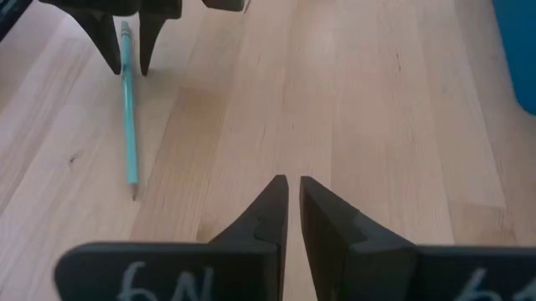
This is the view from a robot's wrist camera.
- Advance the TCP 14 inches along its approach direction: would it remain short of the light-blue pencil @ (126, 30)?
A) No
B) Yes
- A)
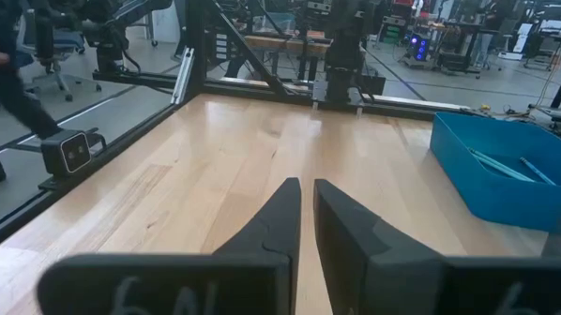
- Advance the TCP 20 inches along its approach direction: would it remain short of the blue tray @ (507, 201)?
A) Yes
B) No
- B)
